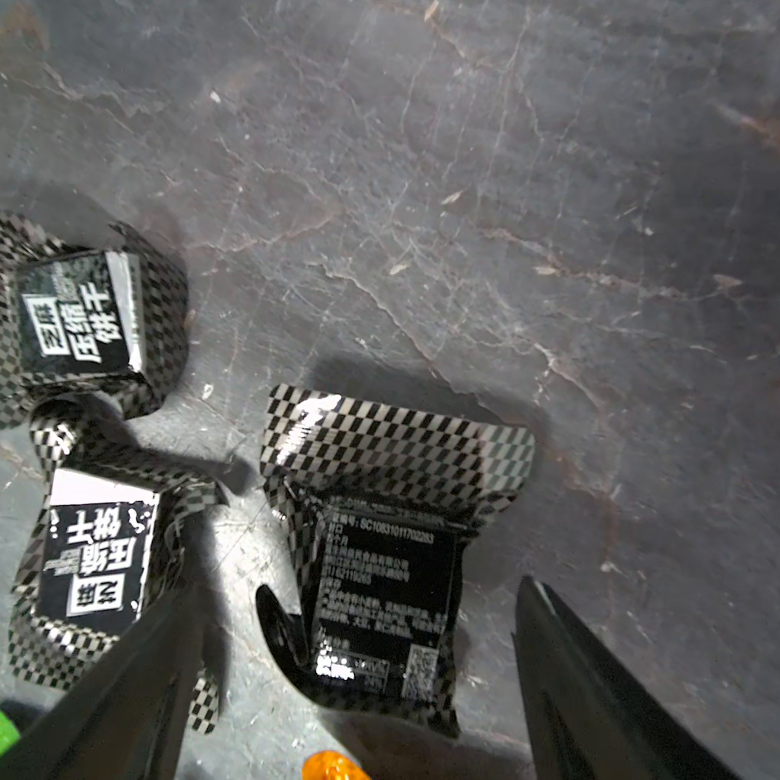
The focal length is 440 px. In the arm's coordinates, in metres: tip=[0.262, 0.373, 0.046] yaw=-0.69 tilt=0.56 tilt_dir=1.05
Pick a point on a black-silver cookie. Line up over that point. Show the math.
Black-silver cookie: pixel (377, 540)
Where the gripper would land: (359, 597)
Offset right in the picture ≈ 0.005 m
Offset up in the picture ≈ 0.013 m
Picture right, in the arm's axes = (cos(yaw), sin(yaw)) = (cos(-0.69), sin(-0.69)) = (0.771, -0.637)
Picture up, in the arm's axes = (-sin(yaw), cos(yaw)) = (0.637, 0.771)
Move = offset right × picture right + offset up × picture up = 0.005 × (0.771, -0.637) + 0.013 × (0.637, 0.771) = (0.012, 0.007) m
New position = tip + move = (0.262, 0.373) + (0.012, 0.007) = (0.274, 0.380) m
Length of the move = √(0.012² + 0.007²) = 0.014 m
Lined up to begin with (within 0.02 m)? 0.014 < 0.02, so yes
